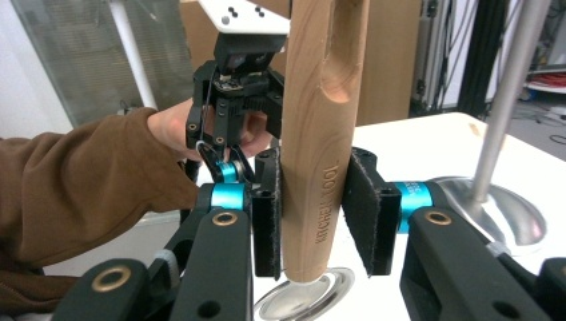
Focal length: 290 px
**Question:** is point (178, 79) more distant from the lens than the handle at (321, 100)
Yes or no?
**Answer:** Yes.

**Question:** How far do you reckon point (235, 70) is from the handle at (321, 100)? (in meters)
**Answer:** 0.189 meters.

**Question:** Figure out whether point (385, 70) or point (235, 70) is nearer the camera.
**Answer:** Point (235, 70).

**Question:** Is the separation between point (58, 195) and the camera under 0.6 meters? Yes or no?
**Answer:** Yes.

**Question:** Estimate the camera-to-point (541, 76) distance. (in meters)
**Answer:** 2.150 meters.

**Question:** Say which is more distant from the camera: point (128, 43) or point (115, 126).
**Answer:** Point (128, 43).

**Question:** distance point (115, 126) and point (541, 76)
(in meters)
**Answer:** 2.854 meters.

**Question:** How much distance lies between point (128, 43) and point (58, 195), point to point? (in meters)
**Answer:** 1.858 meters.

